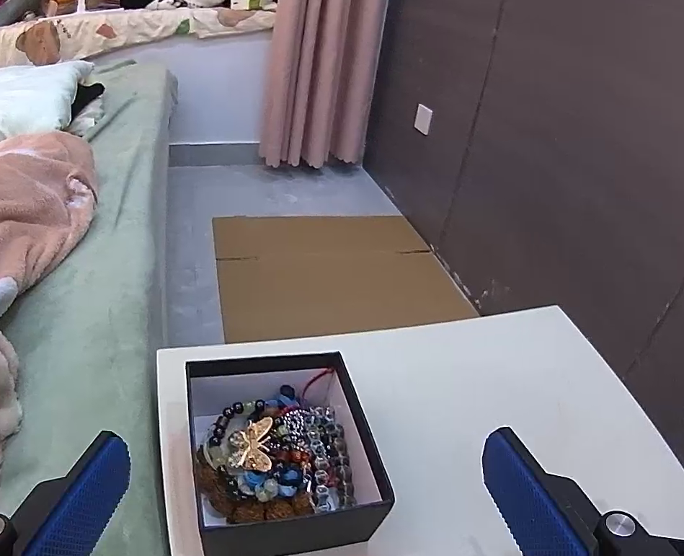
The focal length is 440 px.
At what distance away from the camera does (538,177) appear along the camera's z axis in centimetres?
97.9

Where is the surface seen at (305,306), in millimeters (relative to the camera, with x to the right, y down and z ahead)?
(-92, 74, 1137)

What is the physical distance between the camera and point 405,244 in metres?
1.474

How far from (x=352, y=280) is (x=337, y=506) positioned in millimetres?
1012

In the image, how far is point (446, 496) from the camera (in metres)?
0.286

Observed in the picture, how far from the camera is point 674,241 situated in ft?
2.086

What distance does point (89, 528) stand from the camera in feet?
0.238

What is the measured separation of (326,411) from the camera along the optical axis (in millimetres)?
303

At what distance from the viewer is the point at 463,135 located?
124.5 cm

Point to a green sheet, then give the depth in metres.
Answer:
[102,309], 0.383 metres

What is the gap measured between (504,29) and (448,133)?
0.398m

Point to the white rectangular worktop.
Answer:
(484, 425)

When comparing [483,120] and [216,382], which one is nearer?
[216,382]

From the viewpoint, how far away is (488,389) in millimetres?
378

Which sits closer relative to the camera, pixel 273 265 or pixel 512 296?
pixel 512 296

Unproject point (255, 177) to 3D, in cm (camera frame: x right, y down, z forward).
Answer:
(-34.2, -40.6, 173.3)

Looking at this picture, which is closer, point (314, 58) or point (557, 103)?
point (557, 103)

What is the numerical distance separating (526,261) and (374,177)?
3.149 feet

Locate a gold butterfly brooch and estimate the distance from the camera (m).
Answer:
(254, 443), 0.260 m

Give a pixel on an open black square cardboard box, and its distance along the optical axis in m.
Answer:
(286,461), 0.252 m

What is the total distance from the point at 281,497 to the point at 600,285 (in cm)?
82.5
